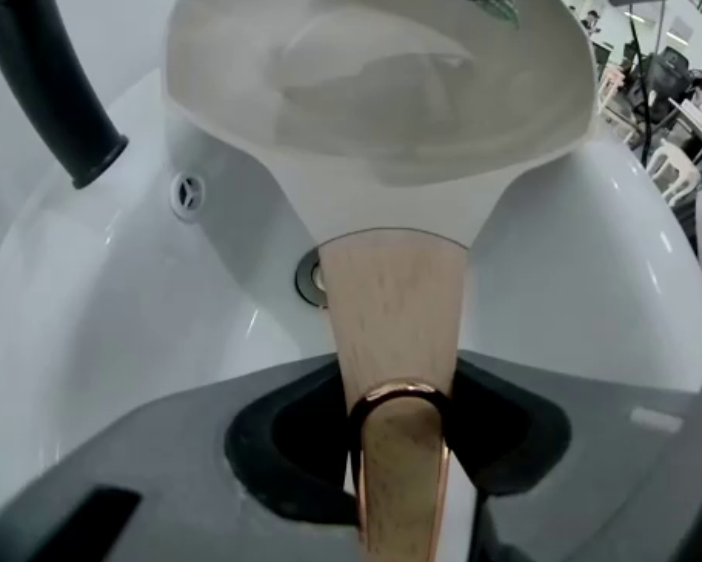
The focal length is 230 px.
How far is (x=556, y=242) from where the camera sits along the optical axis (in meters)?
0.116

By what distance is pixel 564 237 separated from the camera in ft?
0.373

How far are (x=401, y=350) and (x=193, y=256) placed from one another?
0.131 metres

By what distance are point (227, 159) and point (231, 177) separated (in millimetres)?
13

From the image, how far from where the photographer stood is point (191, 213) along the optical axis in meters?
0.127

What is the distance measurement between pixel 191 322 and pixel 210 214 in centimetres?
6.6

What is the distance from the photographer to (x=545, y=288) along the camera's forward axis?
12.0 centimetres

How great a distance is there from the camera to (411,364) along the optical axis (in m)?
0.075

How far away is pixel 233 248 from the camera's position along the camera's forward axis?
0.507 ft

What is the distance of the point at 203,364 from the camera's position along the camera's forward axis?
5.53 inches

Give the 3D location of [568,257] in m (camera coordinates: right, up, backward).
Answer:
(0.142, 0.010, -0.112)

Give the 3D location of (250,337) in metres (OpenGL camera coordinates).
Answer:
(-0.070, -0.040, -0.162)

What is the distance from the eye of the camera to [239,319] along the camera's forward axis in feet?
0.521

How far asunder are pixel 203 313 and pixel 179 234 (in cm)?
5.0

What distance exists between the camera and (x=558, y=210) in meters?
0.115

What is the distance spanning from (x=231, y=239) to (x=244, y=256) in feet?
0.049

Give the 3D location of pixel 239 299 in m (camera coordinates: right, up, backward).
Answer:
(-0.077, -0.014, -0.160)
